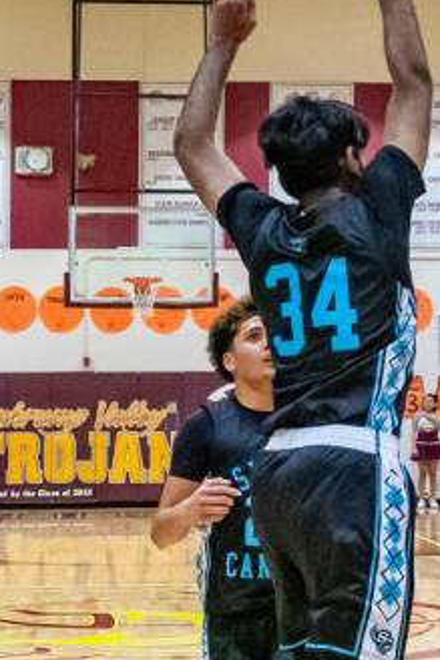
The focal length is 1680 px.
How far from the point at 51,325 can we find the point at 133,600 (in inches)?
429

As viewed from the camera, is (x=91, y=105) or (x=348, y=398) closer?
(x=348, y=398)

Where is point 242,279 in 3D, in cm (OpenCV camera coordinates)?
(31, -70, 2354)

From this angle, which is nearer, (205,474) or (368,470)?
(368,470)

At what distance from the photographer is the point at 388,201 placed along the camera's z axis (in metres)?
3.50

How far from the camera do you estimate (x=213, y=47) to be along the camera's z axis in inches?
157

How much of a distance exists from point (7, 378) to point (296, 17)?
6.51 metres

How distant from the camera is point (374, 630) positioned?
3.30 m

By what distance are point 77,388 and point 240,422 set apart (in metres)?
18.0

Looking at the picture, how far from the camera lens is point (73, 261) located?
20.9m

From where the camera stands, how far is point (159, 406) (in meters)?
23.0

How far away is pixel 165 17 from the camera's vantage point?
2359cm

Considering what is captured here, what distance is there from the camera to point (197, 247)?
23165mm

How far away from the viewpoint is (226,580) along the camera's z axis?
4918 mm

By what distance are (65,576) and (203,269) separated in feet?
23.0

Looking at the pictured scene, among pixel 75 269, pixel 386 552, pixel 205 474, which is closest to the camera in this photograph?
pixel 386 552

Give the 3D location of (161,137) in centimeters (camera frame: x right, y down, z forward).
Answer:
(-81, -270, 2374)

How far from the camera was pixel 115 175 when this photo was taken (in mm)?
23675

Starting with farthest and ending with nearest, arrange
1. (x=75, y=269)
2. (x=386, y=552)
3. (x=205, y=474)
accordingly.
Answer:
(x=75, y=269) → (x=205, y=474) → (x=386, y=552)

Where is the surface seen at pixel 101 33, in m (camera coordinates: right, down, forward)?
(-1.65, -4.16, 23.73)

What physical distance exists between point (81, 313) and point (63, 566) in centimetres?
826

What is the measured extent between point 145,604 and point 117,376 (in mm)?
10400
